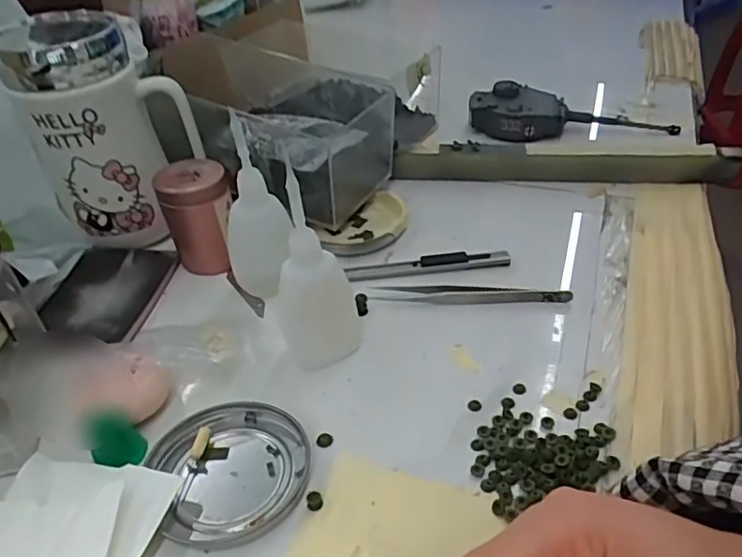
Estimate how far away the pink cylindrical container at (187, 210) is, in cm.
40.2
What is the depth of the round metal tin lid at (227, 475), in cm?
29.4
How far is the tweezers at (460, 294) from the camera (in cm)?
38.4
